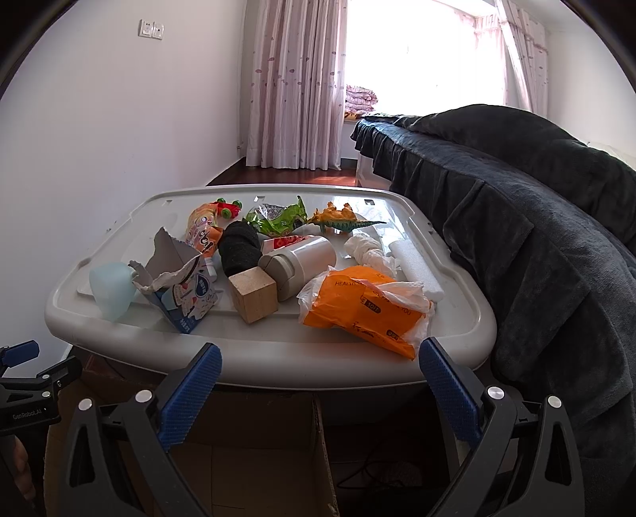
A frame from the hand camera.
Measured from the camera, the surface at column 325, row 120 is 1715 mm away.
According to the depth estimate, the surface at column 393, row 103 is 1828 mm from the camera.
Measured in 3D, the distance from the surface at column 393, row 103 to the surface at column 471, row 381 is 2502 mm.
